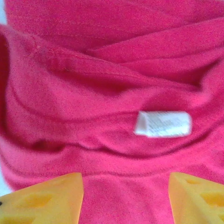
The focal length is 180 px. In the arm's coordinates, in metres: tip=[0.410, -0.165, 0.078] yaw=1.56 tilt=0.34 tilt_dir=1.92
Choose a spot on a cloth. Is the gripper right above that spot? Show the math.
Cloth: at (127, 84)
Where the gripper would land: (111, 152)
Offset right in the picture ≈ 0.011 m
Offset up in the picture ≈ 0.044 m
Picture right, in the arm's axes = (cos(yaw), sin(yaw)) = (cos(1.56), sin(1.56)) = (0.011, 1.000)
Picture up, in the arm's axes = (-sin(yaw), cos(yaw)) = (-1.000, 0.011)
Move = offset right · picture right + offset up · picture up = 0.011 · (0.011, 1.000) + 0.044 · (-1.000, 0.011) = (-0.044, 0.011) m
Goal = tip + move = (0.410, -0.165) + (-0.044, 0.011) = (0.366, -0.154) m
Length of the move = √((-0.044)² + 0.011²) = 0.045 m
Lined up (within 0.02 m)? 0.045 ≥ 0.02, so no
